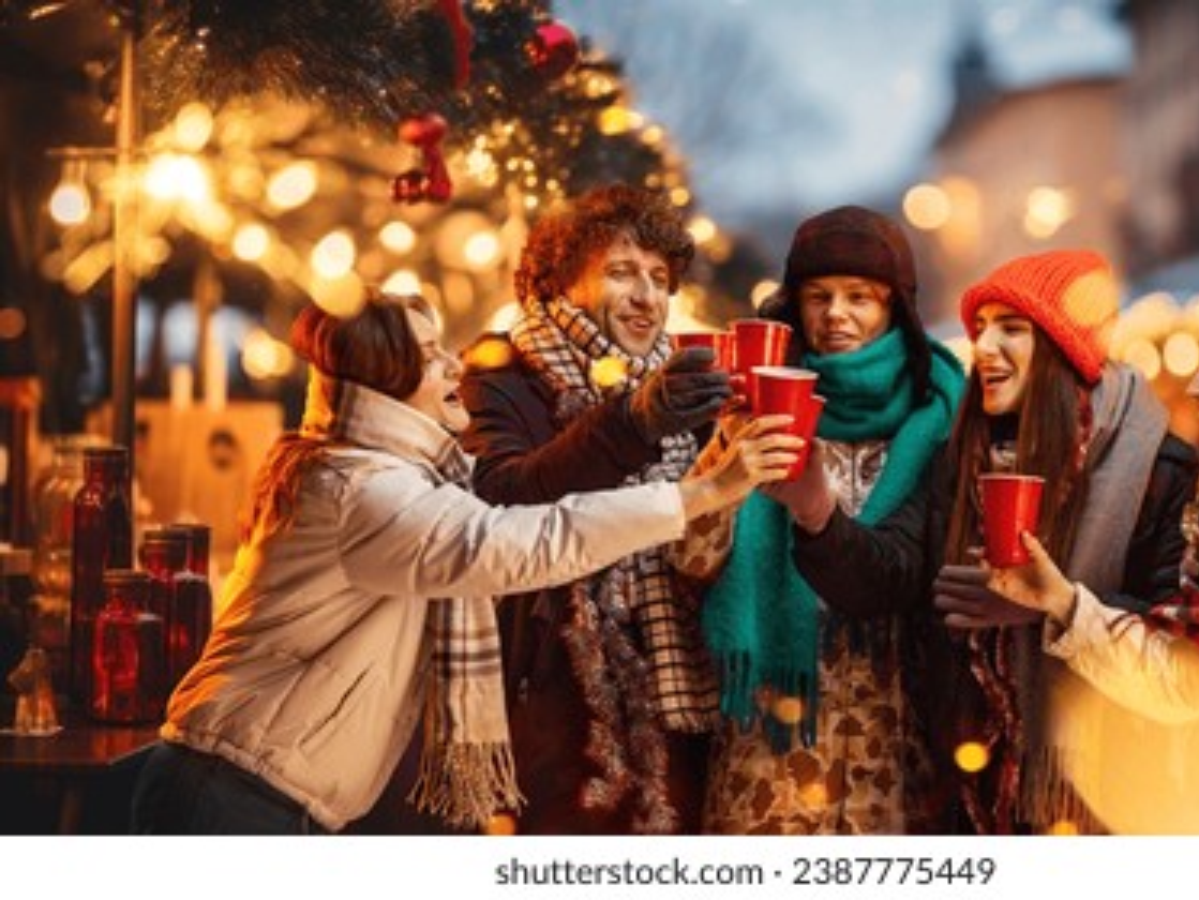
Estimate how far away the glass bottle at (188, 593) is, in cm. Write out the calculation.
Edge pixels: (177, 523), (177, 682)
Real size: about 32.7 cm
Size in pixels = 682 - 523 = 159 px
Focal length: about 2120 px
Distance from the camera = focal length * real size / size in pixels = 2120 * 32.7 / 159 = 436.0 cm
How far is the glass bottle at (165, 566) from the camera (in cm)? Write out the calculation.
Edge pixels: (171, 528), (160, 617)
Real size: about 18.6 cm
Size in pixels = sqrt((171 - 160)^2 + (617 - 528)^2) = 90 px
Distance from the camera = focal length * real size / size in pixels = 2120 * 18.6 / 90 = 438.1 cm
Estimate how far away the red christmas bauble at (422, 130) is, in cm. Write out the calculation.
Edge pixels: (397, 135), (447, 126)
Real size: about 10.8 cm
Size in pixels = sqrt((447 - 397)^2 + (135 - 126)^2) = 51 px
Distance from the camera = focal length * real size / size in pixels = 2120 * 10.8 / 51 = 448.9 cm
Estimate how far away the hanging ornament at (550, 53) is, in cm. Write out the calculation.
Edge pixels: (552, 19), (552, 80)
Real size: about 13.0 cm
Size in pixels = 80 - 19 = 61 px
Distance from the camera = focal length * real size / size in pixels = 2120 * 13.0 / 61 = 451.8 cm
